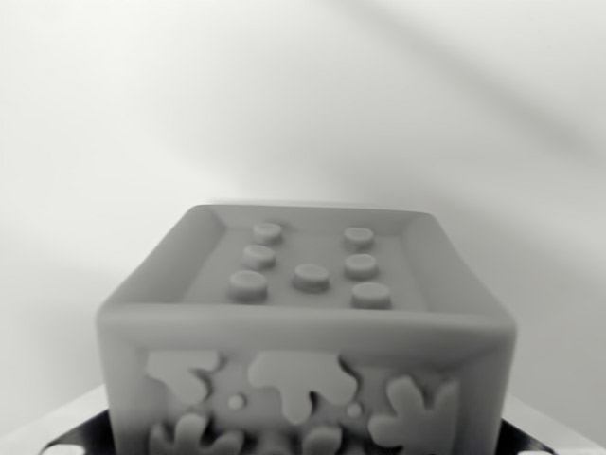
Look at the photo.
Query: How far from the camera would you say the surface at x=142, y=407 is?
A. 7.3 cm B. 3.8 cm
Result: A. 7.3 cm
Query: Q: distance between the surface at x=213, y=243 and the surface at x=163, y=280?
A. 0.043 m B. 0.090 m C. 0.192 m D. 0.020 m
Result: D. 0.020 m
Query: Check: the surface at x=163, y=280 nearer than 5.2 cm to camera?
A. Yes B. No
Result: B. No
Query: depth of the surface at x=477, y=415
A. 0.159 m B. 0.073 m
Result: B. 0.073 m
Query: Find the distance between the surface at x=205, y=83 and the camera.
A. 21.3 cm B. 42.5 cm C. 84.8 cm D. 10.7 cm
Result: D. 10.7 cm
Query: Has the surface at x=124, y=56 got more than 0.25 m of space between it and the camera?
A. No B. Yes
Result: A. No
